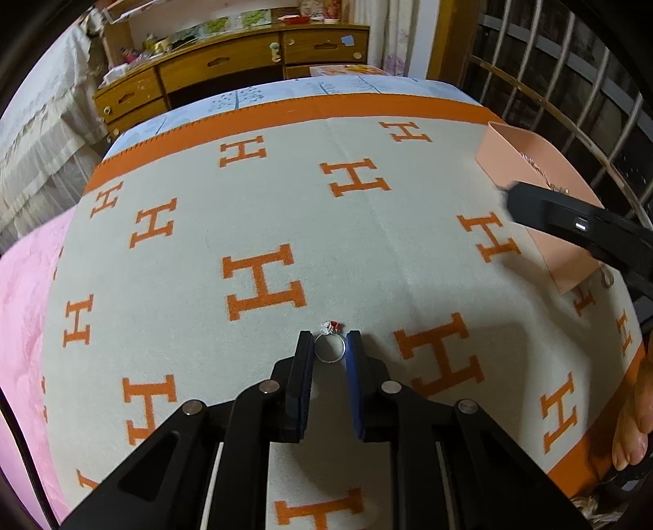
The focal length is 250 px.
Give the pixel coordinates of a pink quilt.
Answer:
(24,294)

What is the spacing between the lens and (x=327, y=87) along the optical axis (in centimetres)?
30.2

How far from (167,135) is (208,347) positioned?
29.7cm

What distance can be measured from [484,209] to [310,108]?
22.8cm

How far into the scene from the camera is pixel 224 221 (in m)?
0.171

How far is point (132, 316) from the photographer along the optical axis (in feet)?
0.443

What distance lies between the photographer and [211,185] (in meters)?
0.191

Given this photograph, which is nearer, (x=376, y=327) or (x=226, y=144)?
(x=376, y=327)

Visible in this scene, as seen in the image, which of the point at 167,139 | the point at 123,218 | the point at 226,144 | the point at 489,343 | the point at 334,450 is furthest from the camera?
the point at 167,139

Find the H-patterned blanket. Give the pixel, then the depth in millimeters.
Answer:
(285,212), 174 millimeters

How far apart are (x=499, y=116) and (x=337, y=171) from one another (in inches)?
29.66

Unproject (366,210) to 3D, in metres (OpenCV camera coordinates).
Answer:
(0.030, -0.047, 0.174)

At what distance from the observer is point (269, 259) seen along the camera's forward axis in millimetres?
155

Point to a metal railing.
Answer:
[571, 82]

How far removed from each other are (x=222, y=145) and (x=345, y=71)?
2.256ft

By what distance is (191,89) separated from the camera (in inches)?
27.79

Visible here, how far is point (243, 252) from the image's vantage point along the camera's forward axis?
15.8cm

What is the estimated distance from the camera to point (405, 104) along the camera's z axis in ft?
0.894

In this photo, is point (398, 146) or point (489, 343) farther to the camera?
point (398, 146)

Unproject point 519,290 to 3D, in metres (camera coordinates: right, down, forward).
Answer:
(0.142, 0.011, 0.143)
